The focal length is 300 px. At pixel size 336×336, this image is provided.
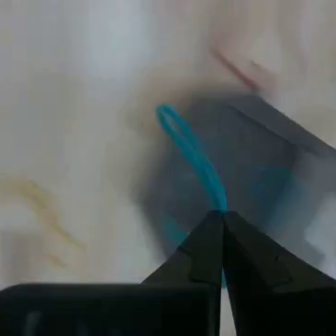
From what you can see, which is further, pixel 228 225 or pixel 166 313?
pixel 228 225

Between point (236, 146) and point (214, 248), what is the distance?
23.4 centimetres

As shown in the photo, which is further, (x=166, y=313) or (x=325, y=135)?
(x=325, y=135)

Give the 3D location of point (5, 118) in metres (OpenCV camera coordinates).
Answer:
(-0.109, -0.034, 0.213)

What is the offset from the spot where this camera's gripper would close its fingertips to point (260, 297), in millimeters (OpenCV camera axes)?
(0, 8, -46)

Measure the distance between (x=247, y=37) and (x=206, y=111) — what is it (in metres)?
0.075

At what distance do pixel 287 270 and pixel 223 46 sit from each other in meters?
0.235

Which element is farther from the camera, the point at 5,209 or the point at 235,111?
the point at 235,111

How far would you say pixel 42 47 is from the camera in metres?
0.209

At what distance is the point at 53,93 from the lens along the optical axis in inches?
8.66

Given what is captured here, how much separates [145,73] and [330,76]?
21.3cm

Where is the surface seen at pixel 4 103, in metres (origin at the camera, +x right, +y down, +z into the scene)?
(-0.108, -0.043, 0.210)

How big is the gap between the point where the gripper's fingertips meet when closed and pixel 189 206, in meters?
0.190

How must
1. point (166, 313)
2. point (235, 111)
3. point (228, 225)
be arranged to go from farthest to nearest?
1. point (235, 111)
2. point (228, 225)
3. point (166, 313)

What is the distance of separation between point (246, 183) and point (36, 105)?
0.690 ft

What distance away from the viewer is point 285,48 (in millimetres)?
285

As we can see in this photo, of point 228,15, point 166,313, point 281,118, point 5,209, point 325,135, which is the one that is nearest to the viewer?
point 166,313

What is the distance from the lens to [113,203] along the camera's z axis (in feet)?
0.866

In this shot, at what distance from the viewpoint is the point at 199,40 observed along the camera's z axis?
0.249 meters

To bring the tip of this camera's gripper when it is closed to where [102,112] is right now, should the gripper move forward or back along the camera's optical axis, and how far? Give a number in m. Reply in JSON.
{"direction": "forward", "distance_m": 0.129}

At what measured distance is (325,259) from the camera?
42.6 centimetres

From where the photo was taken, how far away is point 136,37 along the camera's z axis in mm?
230

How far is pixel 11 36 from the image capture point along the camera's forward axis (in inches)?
7.88

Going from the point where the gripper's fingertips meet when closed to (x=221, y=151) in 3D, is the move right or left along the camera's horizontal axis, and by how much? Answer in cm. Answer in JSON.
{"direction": "right", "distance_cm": 3.3}

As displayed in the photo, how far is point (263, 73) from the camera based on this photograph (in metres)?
0.284

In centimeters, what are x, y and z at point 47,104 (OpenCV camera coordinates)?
(-8.4, -4.5, 22.1)

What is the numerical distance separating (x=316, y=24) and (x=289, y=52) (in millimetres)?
41
